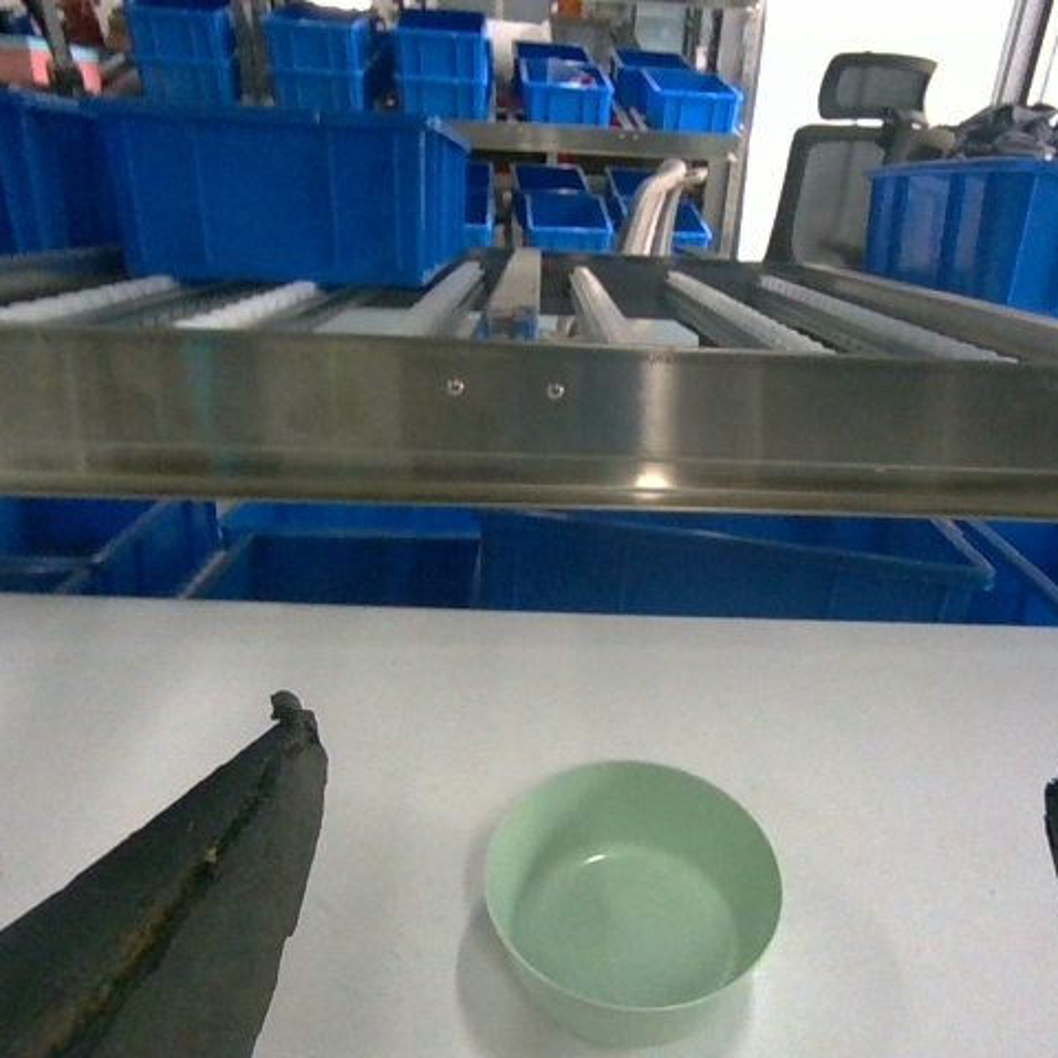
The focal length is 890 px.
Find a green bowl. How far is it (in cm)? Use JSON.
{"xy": [633, 898], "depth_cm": 39.6}
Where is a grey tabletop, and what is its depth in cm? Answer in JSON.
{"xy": [109, 684], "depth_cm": 50.0}
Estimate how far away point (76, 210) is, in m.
0.953
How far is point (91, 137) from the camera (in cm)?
96.6
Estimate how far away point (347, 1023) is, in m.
0.337
